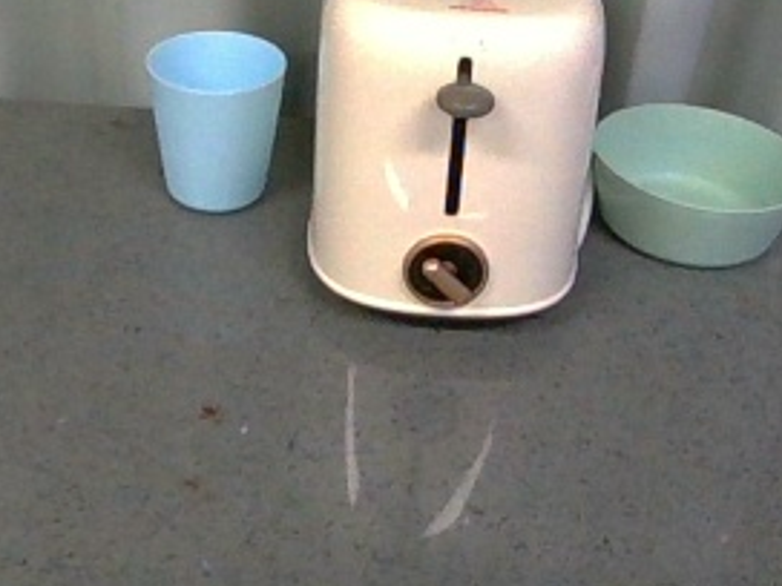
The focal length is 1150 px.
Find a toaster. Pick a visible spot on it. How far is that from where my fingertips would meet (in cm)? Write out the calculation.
Where the fingertips would meet: pixel (398, 447), depth ≈ 10.2 cm
Toaster: pixel (455, 81), depth ≈ 49.0 cm
Forward = object depth - fingertip depth = 49.0 - 10.2 = 38.8 cm
Right of the fingertips ≈ 5.8 cm
Down from the fingertips ≈ -7.4 cm
Straight-line distance = √(forward² + right² + down²) = √(38.8² + 5.8² + (-7.4)²) = 39.9 cm
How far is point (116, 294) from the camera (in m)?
0.593
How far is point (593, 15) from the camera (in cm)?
50.3
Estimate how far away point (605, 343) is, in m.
0.570
